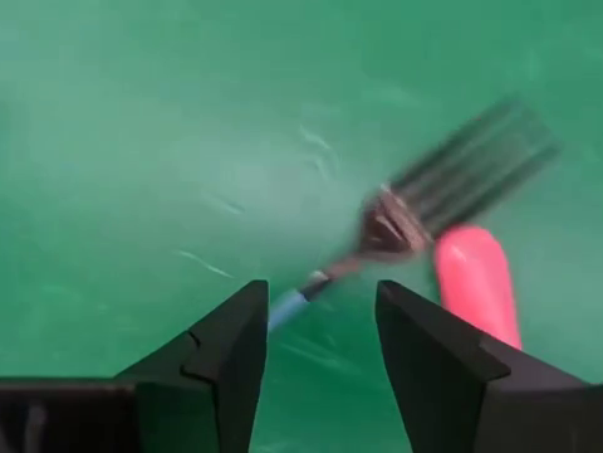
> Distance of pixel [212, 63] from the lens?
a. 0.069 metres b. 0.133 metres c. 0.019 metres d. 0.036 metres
b
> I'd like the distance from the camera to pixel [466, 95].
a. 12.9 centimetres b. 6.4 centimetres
a
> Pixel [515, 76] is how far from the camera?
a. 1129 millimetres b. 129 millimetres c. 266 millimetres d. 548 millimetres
b
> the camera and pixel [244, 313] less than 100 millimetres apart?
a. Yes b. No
a
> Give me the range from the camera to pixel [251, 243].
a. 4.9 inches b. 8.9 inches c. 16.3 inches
a
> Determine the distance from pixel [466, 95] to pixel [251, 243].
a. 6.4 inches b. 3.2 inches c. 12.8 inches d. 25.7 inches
b
